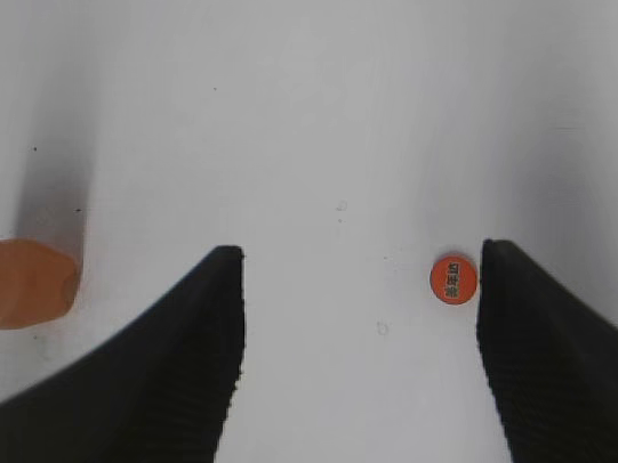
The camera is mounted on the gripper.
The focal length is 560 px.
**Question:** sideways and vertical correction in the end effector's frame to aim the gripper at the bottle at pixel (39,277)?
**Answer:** left by 20.8 cm, down by 14.5 cm

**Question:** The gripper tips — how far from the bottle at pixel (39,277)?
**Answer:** 33.1 cm

